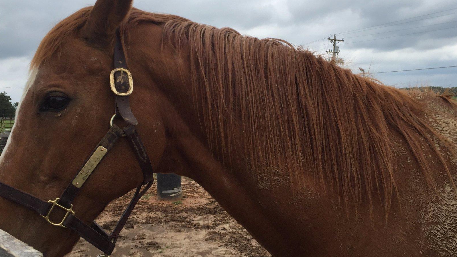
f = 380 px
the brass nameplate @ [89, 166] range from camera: 861mm
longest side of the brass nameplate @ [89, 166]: 110mm
